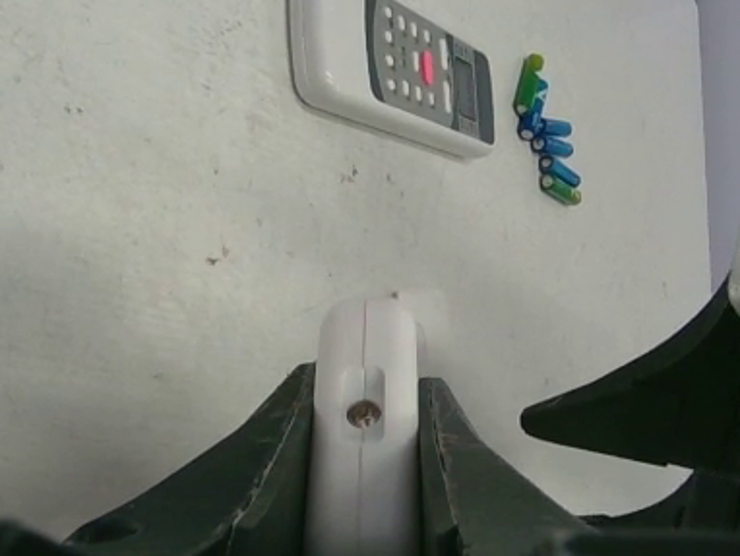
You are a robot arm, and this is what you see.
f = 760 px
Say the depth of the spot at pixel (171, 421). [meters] The depth is 0.217 meters.
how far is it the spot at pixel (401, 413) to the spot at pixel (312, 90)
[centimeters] 18.4 centimeters
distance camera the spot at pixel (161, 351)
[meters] Somewhere near 0.217 meters.
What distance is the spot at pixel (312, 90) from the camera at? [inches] It's about 10.7 inches away.
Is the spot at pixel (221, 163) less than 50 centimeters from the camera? Yes
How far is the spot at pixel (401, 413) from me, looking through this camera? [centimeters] Approximately 11.2 centimeters.
